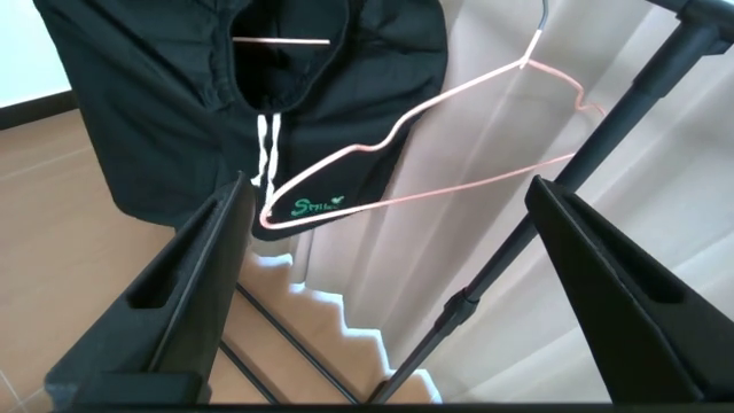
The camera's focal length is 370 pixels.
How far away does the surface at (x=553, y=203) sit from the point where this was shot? 12.1 cm
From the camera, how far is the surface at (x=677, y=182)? 52.3 cm
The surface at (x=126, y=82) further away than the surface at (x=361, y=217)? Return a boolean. false
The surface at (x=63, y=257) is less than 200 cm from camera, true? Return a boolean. true
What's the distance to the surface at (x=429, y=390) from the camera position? 122.1 cm
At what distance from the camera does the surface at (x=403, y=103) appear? 53.6 cm
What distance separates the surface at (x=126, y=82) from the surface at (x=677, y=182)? 72.8 cm
